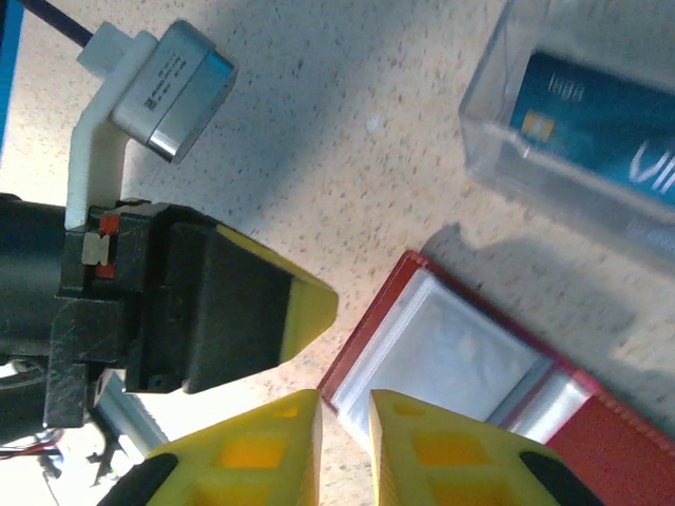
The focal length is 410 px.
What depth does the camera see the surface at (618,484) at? approximately 161 mm
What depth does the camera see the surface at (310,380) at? approximately 250 mm
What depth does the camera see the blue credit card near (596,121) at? approximately 136 mm
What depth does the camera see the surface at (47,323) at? approximately 135 mm
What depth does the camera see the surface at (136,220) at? approximately 124 mm
